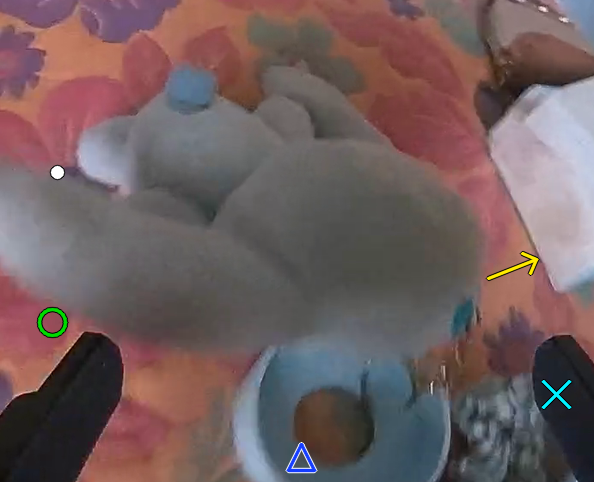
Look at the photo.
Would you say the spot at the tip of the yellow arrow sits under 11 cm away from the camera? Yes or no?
No
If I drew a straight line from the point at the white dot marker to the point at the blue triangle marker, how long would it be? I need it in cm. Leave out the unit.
12.6
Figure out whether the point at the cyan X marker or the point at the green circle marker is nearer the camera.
point at the cyan X marker
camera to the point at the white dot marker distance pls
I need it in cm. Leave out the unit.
17.2
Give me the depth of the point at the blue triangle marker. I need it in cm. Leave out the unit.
15.7
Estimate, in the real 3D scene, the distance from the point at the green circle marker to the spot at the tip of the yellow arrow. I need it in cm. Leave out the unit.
21.1
